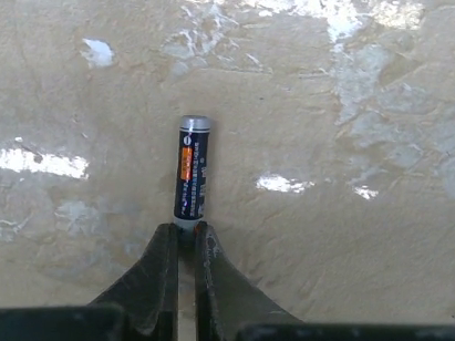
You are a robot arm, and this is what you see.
The dark battery at (194, 168) is at a depth of 14.1 cm.
The object referred to as the dark battery at (194, 168) is roughly 3.7 cm long.
